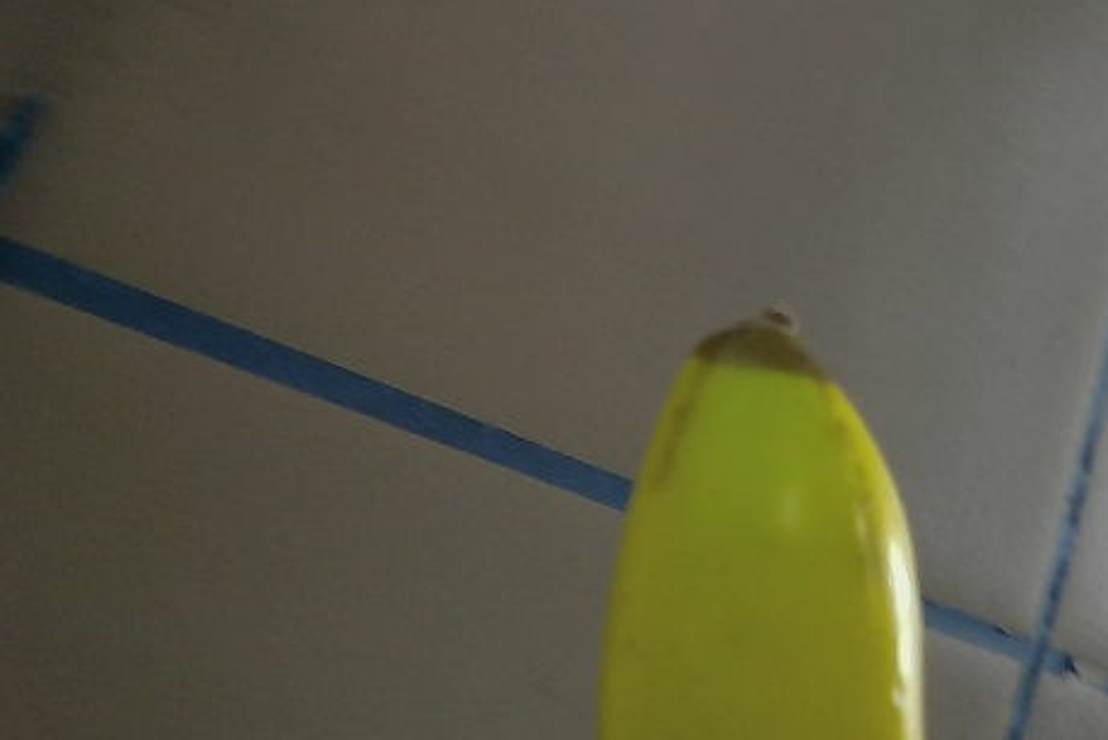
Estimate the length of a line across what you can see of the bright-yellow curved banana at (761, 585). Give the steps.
Real size ~ 3.2 cm
Opposite edges: (615, 585), (916, 585)
Apparent size = 916 - 615 = 301 px
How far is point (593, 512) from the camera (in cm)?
35.9
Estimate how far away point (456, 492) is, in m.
0.33
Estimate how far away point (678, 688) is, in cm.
11.0
